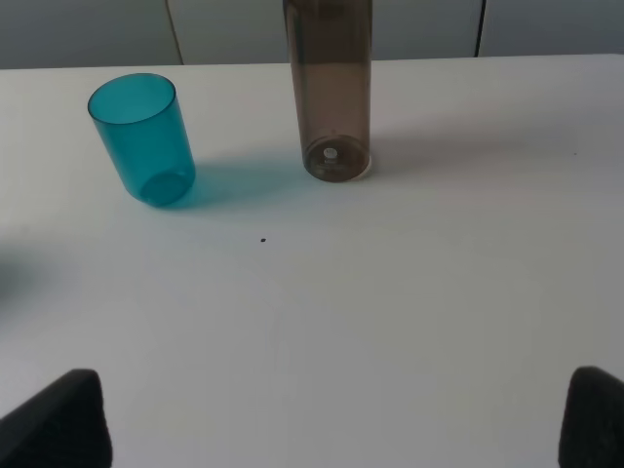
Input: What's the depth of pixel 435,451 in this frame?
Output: 36.1 centimeters
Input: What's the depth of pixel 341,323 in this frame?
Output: 43.0 centimeters
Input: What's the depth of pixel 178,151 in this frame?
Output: 50.2 centimeters
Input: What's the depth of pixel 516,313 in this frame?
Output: 42.8 centimeters
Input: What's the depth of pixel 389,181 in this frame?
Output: 53.4 centimeters
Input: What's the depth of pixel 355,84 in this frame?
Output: 46.4 centimeters
